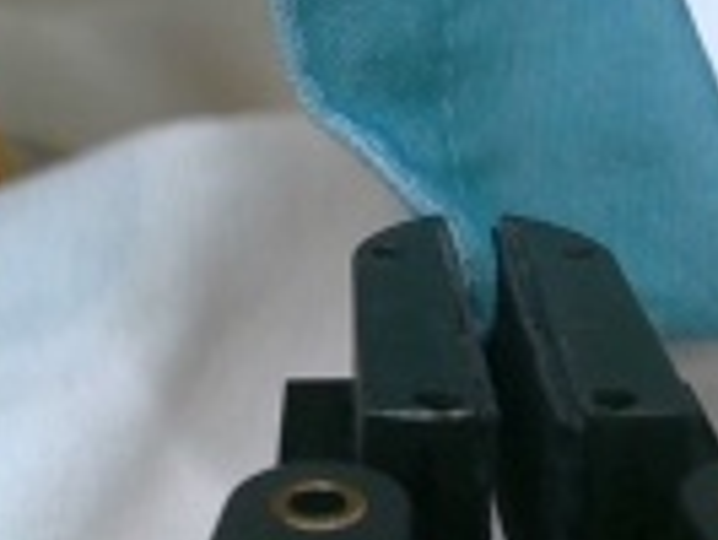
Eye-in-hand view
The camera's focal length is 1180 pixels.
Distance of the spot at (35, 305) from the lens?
14.0 centimeters.
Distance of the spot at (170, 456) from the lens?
12.7 centimeters.
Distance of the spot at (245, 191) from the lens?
14.3 centimeters.
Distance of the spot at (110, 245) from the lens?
13.4 centimeters.
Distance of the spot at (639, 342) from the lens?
8.1 centimeters.
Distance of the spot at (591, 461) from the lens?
7.5 centimeters.
